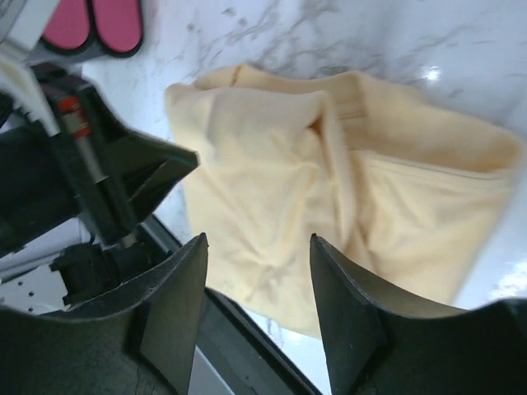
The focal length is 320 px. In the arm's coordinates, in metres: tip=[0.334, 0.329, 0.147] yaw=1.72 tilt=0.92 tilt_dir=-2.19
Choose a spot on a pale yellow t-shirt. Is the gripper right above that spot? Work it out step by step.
Pale yellow t-shirt: pixel (344, 158)
Spot straight below the gripper: (360, 197)
Error right in the image ≈ -0.009 m
Error up in the image ≈ 0.028 m
Image right, in the arm's axes = (cos(yaw), sin(yaw)) = (cos(1.72), sin(1.72)) = (-0.149, 0.989)
Image up, in the arm's axes = (-sin(yaw), cos(yaw)) = (-0.989, -0.149)
Move = error right × image right + error up × image up = -0.009 × (-0.149, 0.989) + 0.028 × (-0.989, -0.149) = (-0.026, -0.013) m
Goal = tip + move = (0.334, 0.329) + (-0.026, -0.013) = (0.308, 0.316) m
Distance to move = √((-0.026)² + (-0.013)²) = 0.029 m
Lined up (within 0.02 m)? 0.029 ≥ 0.02, so no
